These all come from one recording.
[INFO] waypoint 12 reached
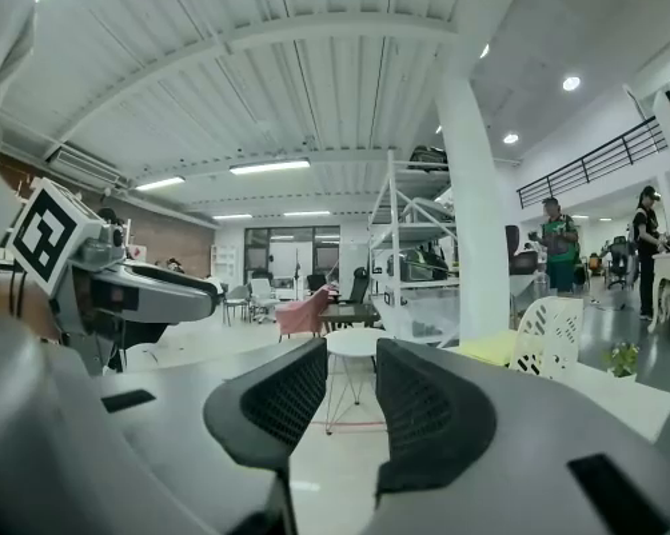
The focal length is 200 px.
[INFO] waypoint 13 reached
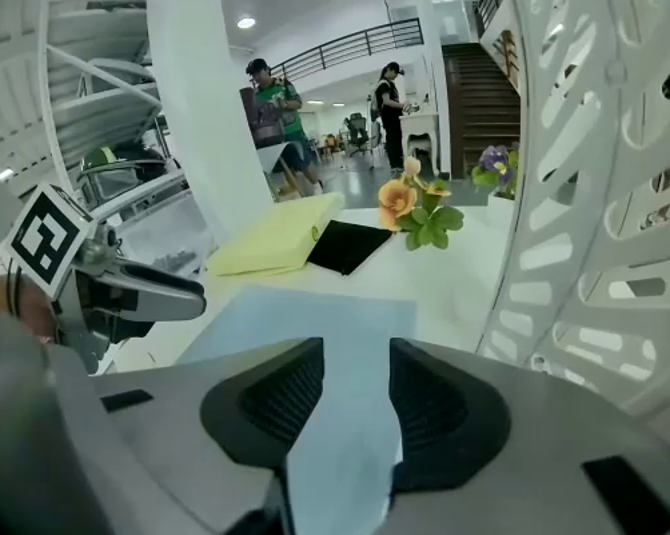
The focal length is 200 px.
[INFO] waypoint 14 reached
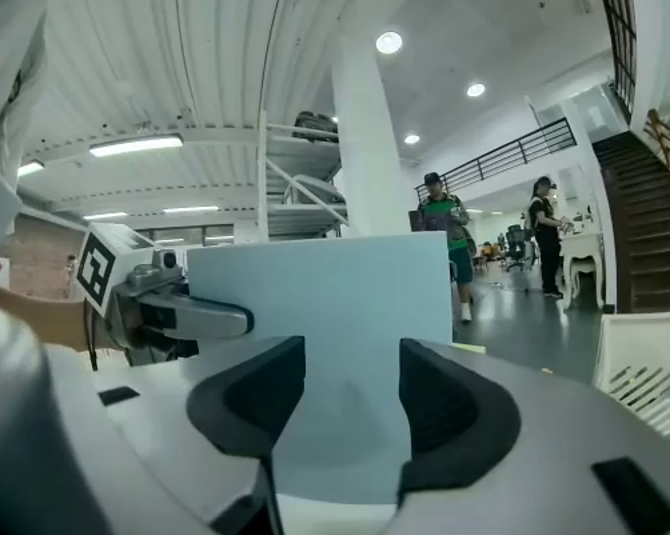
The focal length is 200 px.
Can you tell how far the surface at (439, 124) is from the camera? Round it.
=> 5.4m.
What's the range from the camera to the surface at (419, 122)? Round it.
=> 5.3m.
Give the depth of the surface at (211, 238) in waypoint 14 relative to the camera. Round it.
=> 4.3m.
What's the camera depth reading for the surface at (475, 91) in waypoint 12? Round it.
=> 3.2m.
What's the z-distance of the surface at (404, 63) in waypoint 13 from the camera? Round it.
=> 3.5m.
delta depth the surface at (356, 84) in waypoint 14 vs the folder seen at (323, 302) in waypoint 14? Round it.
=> 0.7m.
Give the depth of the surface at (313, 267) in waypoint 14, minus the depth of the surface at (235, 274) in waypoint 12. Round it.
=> -5.3m.
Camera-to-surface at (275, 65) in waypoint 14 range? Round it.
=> 1.3m.
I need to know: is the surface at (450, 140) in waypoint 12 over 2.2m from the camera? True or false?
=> False.
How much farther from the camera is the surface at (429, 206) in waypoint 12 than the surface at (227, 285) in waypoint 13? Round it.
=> 1.0m.
